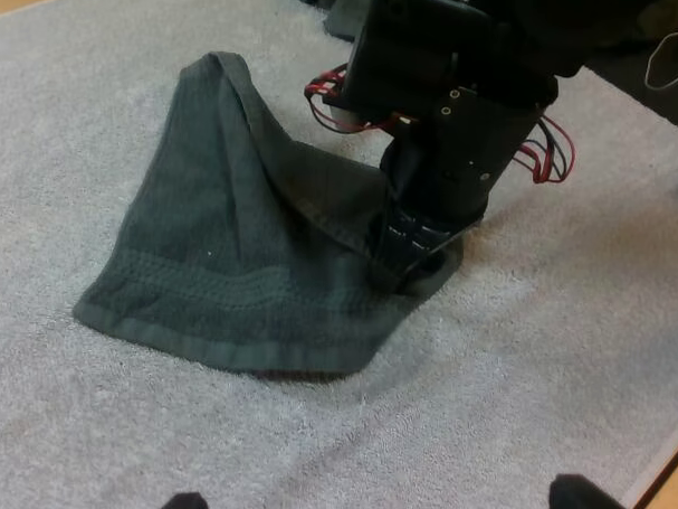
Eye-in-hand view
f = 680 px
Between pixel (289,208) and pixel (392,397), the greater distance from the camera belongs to pixel (289,208).
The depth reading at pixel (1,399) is 392 mm.
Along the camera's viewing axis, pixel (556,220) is 542 mm out.
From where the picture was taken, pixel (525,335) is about 470 mm away.
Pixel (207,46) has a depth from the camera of 608 mm.
